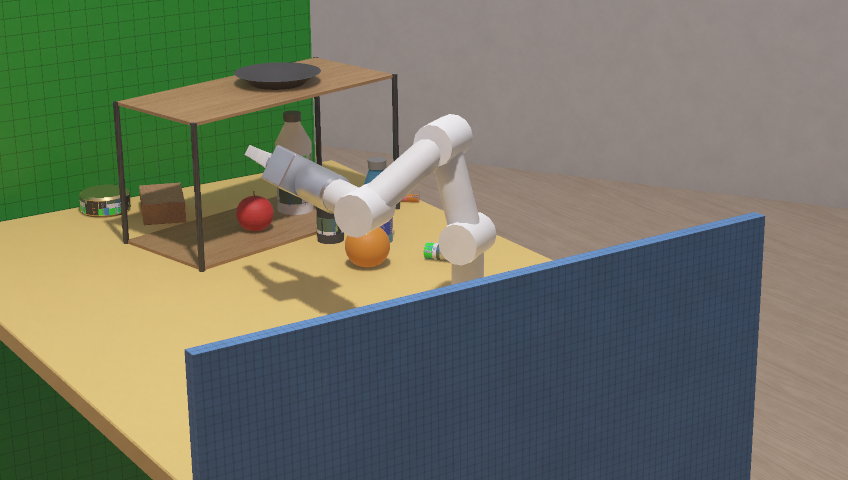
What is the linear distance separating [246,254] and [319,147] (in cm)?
38.8

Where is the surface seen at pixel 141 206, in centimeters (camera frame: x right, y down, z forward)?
(-47.8, -5.7, 280.5)

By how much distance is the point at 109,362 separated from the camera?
2.209 m

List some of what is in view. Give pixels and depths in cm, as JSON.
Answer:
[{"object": "can", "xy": [102, 201], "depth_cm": 278.8}]

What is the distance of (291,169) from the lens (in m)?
2.299

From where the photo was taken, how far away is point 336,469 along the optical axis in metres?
1.891

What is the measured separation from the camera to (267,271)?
2.538 meters

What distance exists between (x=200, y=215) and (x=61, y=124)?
50.9 centimetres

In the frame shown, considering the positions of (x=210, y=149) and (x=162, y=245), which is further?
(x=210, y=149)

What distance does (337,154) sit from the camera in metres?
5.938

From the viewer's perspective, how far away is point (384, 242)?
252.7 cm

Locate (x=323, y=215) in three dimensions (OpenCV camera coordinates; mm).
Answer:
(-160, -39, 2643)

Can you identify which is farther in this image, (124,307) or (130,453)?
(124,307)

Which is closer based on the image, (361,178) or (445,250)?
(445,250)

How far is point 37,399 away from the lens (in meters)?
3.009

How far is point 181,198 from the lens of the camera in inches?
109.36

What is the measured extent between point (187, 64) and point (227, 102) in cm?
43.9

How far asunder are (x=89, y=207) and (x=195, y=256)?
302mm
